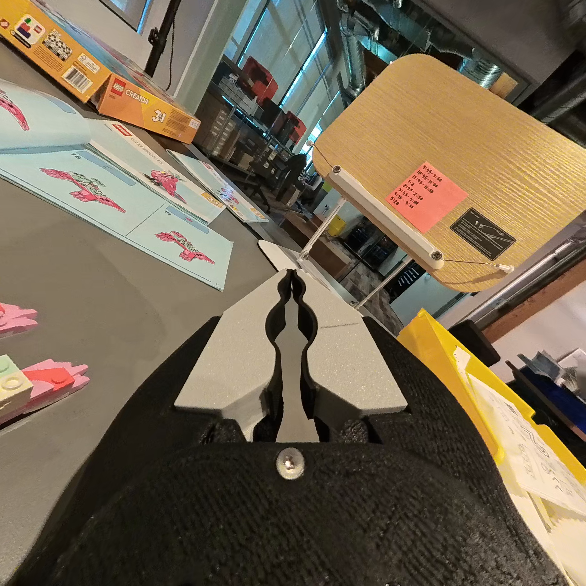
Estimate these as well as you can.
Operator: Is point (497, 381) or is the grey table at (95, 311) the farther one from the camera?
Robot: point (497, 381)
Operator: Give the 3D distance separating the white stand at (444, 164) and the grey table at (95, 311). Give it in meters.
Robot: 0.435 m
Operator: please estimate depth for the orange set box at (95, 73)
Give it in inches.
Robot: 13.5 in
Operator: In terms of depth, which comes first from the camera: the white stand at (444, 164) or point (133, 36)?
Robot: the white stand at (444, 164)
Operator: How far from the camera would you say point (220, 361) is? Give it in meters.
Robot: 0.078 m
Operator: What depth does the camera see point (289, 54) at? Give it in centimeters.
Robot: 418.2 cm
